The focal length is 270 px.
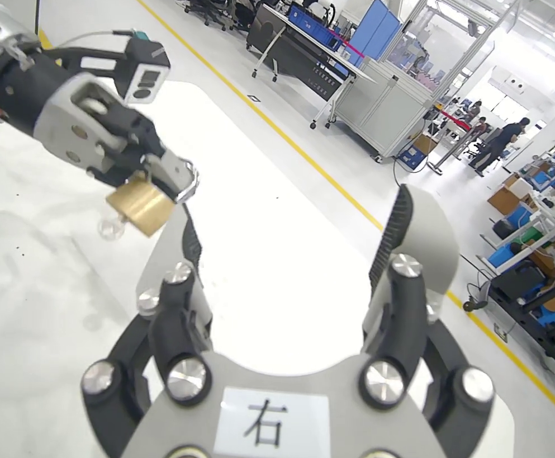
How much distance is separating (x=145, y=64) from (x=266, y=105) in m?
2.735

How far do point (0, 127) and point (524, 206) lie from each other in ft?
15.181

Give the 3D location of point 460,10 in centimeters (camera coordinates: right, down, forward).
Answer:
(175.5, -205.7, 218.0)

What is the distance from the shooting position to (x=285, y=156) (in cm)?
221.1

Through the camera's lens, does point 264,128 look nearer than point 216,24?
Yes

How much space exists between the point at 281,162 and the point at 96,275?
76.14 inches

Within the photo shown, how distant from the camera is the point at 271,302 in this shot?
1.235ft

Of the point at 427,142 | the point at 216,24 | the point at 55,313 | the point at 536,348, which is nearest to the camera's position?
the point at 55,313

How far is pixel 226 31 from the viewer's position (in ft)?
13.056

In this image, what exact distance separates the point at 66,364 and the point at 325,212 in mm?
1796

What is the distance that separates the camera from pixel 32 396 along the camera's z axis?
0.217 metres

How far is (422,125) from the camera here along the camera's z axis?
3019 millimetres

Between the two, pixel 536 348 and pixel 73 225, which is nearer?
pixel 73 225

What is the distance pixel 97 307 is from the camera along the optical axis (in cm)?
28.0

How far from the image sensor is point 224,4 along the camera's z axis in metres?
3.993

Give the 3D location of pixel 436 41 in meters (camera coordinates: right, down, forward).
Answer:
(1.779, -2.060, 2.636)

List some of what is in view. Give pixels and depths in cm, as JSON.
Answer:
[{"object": "lock", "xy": [141, 207], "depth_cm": 21.8}]

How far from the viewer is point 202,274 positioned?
356 millimetres
